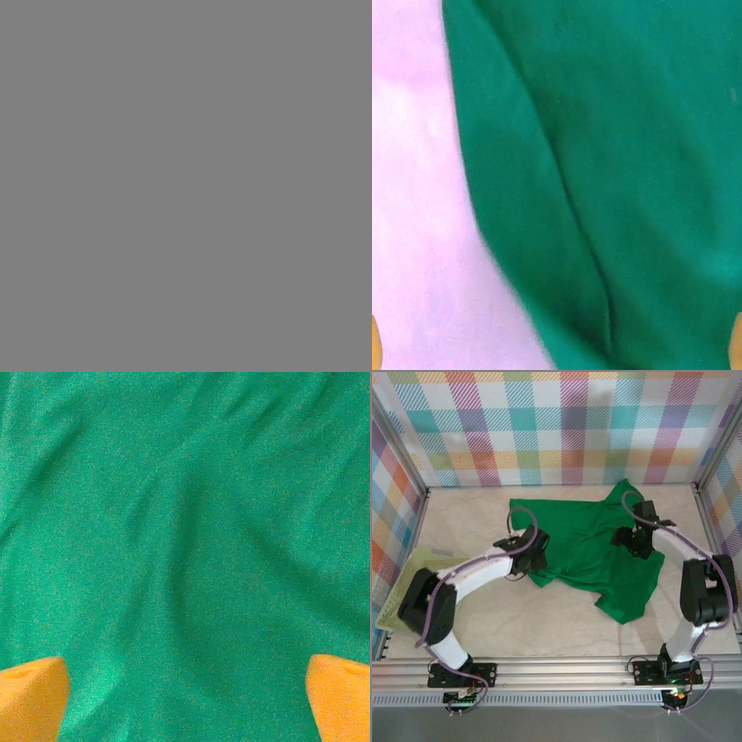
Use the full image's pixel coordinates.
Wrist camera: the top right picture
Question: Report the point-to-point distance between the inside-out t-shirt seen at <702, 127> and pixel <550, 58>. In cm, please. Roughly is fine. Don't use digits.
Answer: Seven centimetres.

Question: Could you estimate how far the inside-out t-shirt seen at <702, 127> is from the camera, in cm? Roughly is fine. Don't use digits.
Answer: Seventeen centimetres.

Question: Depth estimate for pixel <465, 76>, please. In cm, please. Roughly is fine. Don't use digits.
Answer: Seventeen centimetres.

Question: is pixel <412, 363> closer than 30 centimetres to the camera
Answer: Yes.

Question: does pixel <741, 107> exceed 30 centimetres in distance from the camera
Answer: No.

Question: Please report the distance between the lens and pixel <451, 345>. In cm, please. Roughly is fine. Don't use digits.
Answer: Seventeen centimetres.

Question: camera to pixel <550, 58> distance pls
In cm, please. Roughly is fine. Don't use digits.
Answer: Seventeen centimetres.

